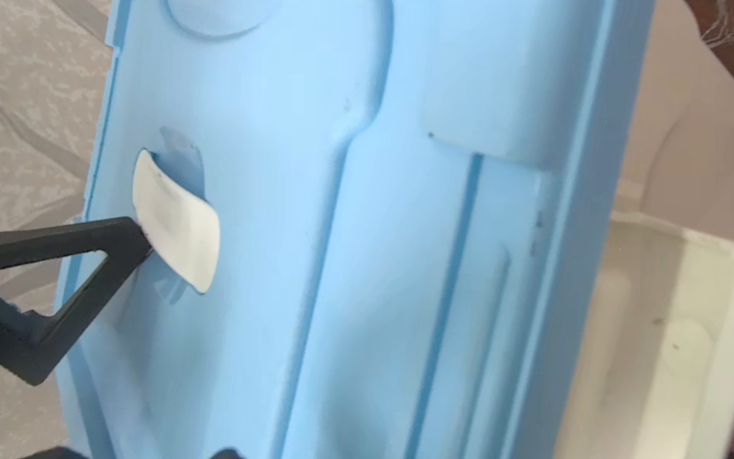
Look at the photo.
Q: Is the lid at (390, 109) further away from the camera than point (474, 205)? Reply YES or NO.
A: YES
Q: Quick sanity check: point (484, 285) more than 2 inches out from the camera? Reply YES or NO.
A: YES
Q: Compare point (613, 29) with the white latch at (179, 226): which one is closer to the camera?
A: point (613, 29)
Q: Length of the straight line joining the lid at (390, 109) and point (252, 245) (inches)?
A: 2.3 inches
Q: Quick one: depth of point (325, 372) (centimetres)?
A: 11.0 centimetres
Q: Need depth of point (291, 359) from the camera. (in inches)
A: 4.7 inches
